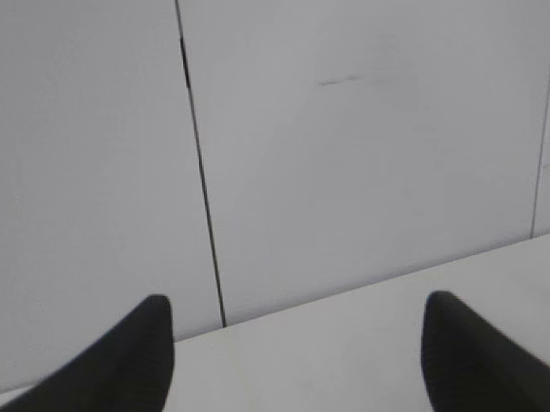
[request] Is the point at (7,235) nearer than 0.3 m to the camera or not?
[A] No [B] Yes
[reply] [A] No
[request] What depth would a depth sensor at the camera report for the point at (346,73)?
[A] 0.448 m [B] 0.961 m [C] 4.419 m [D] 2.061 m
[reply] [A] 0.448 m
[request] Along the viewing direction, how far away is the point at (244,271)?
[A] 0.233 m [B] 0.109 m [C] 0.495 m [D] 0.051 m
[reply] [C] 0.495 m
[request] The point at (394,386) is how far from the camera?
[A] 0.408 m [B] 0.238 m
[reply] [A] 0.408 m
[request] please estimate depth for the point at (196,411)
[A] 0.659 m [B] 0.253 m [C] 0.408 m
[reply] [C] 0.408 m
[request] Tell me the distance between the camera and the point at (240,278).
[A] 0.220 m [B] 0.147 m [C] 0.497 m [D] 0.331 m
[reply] [C] 0.497 m
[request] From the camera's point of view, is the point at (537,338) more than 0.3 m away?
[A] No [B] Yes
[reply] [B] Yes
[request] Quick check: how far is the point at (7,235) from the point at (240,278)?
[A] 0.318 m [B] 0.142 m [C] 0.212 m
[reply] [C] 0.212 m
